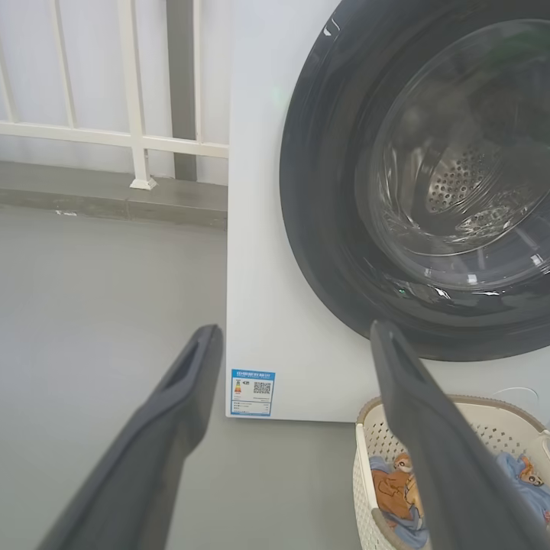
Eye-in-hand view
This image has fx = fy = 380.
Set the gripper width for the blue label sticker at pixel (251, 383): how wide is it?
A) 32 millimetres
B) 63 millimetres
B)
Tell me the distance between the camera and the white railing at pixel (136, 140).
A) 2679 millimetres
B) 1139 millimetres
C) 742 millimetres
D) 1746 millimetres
B)
